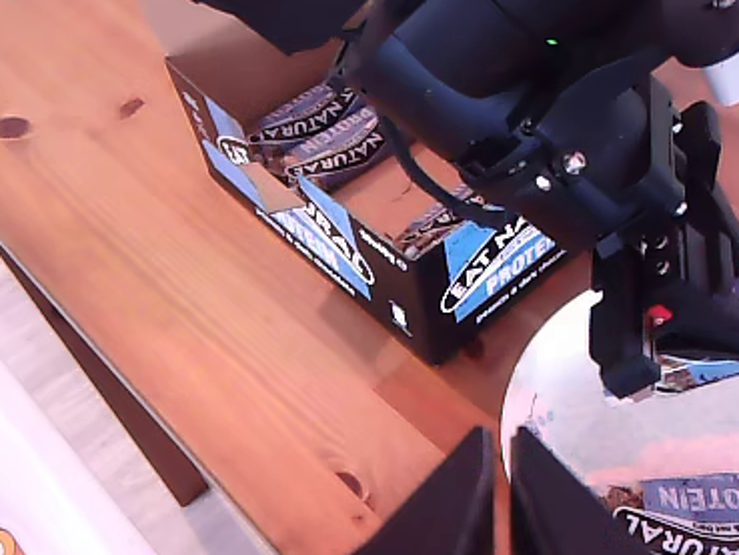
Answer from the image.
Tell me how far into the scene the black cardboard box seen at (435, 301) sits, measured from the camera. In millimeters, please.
432 millimetres

